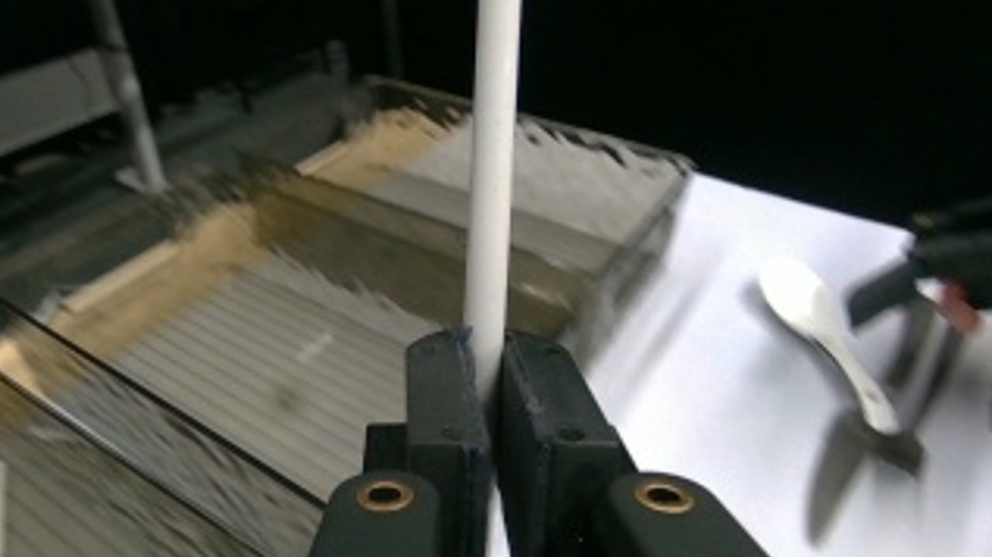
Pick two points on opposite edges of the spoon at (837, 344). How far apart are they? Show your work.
Real size: about 11.8 cm
Opposite edges: (770, 263), (896, 414)
Size in the image = sqrt((896 - 770)^2 + (414 - 263)^2) = 197 px
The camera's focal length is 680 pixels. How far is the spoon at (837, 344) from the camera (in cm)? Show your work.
Distance from the camera = focal length * real size / size in the image = 680 * 11.8 / 197 = 40.7 cm
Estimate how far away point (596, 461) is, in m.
0.075
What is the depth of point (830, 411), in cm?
37.2
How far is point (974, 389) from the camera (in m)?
0.382
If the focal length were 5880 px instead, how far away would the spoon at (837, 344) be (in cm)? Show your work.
Distance from the camera = focal length * real size / size in the image = 5880 * 11.8 / 197 = 352.2 cm
